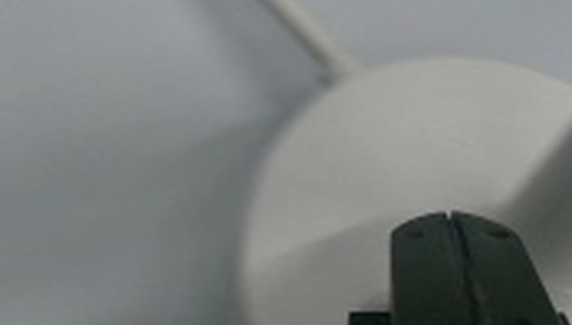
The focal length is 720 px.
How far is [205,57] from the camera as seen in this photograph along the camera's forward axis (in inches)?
6.88

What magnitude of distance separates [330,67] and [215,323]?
0.06 meters

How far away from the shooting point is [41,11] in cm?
17.4

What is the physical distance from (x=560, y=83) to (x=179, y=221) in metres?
0.08

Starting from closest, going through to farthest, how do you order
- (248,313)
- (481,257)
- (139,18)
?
(481,257) < (248,313) < (139,18)

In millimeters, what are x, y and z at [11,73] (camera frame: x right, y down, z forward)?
(-58, -18, 164)

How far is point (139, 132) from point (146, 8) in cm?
3.6

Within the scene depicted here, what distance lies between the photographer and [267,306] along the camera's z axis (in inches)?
4.37

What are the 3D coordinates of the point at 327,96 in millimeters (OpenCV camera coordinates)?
(8, -12, 135)

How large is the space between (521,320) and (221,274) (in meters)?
0.08

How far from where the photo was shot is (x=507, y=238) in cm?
9.1

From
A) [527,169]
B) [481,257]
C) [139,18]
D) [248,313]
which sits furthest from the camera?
[139,18]

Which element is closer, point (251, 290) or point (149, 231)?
point (251, 290)

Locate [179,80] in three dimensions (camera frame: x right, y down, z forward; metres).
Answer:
(-0.024, -0.018, 0.170)

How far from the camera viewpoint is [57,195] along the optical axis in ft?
0.49

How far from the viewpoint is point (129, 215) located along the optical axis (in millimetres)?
149

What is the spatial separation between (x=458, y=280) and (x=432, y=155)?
50 mm

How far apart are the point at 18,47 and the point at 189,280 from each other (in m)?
0.07

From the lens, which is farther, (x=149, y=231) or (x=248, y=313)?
(x=149, y=231)

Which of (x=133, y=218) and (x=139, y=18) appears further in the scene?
(x=139, y=18)

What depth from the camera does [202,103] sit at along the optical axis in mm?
167

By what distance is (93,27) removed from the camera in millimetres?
174

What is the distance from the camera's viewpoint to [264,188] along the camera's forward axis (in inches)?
4.81
